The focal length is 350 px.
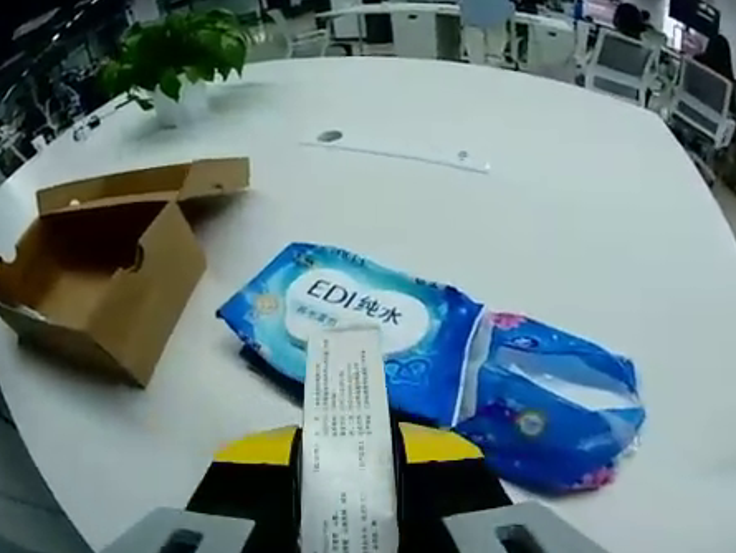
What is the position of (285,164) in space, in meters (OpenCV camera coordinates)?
(-0.119, -0.163, 0.482)

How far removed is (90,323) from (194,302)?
0.422 feet

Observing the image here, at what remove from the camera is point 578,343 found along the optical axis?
19.4 centimetres

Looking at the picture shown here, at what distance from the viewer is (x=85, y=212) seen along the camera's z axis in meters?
0.313

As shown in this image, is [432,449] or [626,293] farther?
[626,293]

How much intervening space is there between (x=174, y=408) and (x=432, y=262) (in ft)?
0.871

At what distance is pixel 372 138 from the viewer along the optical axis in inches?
20.17

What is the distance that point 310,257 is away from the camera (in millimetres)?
296

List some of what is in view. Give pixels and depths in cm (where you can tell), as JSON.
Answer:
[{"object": "shoe box", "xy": [98, 274], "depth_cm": 35.6}, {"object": "soft blue wipes pack", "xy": [354, 318]}, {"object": "plant", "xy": [172, 50], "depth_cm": 53.0}, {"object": "long white printed carton", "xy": [349, 514], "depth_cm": 8.0}]

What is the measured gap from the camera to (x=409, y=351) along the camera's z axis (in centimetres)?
22.5

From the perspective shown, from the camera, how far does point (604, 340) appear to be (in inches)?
9.94

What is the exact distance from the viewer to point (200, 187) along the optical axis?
323 millimetres

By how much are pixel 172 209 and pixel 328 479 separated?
11.33 inches

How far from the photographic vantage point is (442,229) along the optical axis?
35.9 cm

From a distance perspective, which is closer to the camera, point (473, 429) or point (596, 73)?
point (473, 429)

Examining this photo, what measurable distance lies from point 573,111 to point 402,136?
41.1 cm

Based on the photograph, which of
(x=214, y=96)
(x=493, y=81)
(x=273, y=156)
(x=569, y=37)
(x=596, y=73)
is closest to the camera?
(x=273, y=156)

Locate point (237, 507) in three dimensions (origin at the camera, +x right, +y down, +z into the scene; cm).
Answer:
(-2.9, 5.3, 6.3)
